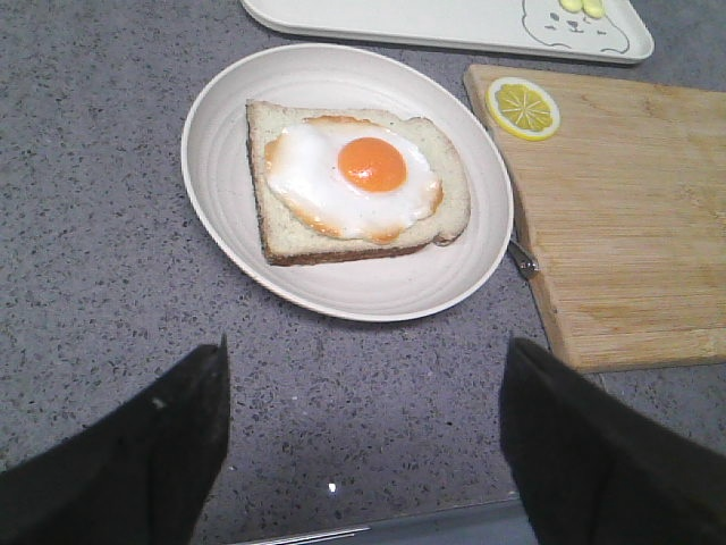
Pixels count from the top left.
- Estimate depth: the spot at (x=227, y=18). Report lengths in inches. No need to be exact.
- Roughly 16 inches from the viewpoint.
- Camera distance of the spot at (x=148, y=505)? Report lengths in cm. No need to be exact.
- Roughly 8 centimetres from the viewpoint.
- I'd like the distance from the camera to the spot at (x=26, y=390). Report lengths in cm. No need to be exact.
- Depth: 24 centimetres.
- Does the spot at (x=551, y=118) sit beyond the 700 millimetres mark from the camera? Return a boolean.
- False
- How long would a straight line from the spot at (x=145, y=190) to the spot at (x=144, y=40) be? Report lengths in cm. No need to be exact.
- About 12 centimetres apart.
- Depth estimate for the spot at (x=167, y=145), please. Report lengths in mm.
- I'd say 325 millimetres.
